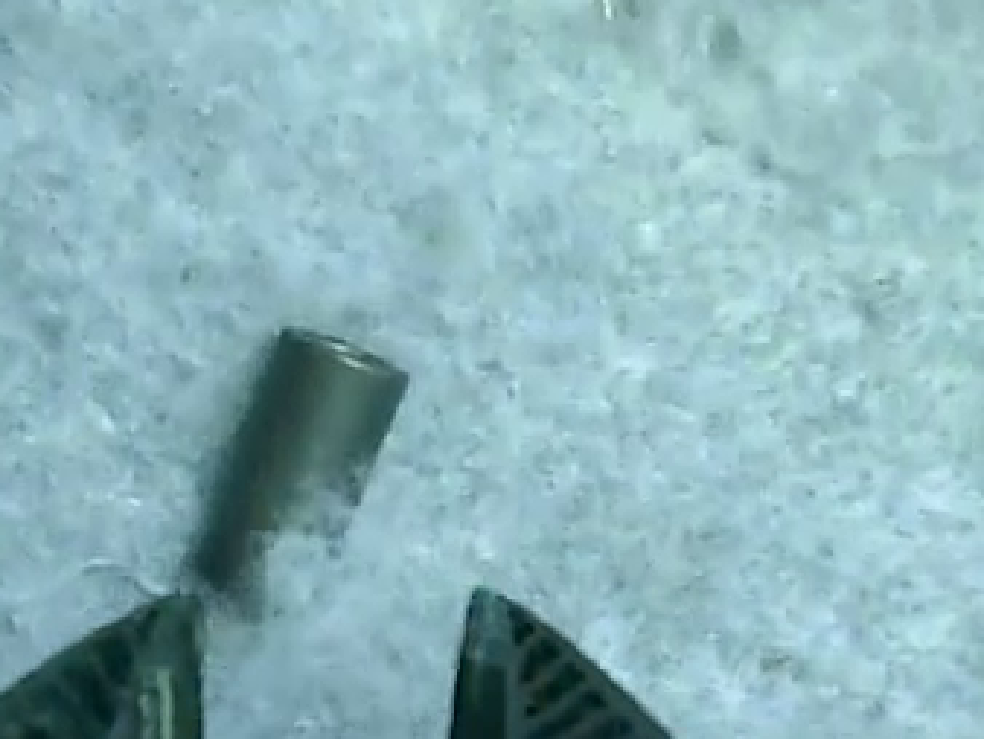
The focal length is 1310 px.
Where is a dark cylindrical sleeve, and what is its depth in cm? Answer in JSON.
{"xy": [310, 446], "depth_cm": 16.7}
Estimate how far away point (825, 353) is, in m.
0.18
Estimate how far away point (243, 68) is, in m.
0.17
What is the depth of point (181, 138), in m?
0.18
